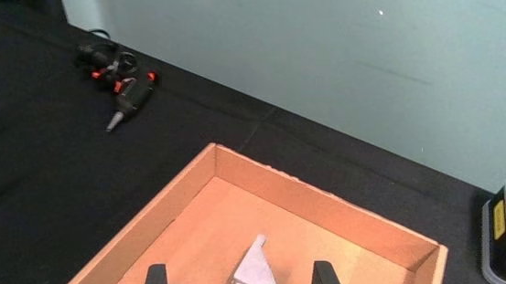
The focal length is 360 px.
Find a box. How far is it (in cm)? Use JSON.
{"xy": [198, 226], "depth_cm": 30.9}
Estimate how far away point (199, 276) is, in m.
0.275
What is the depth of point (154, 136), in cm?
39.6
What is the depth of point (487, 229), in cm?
30.6
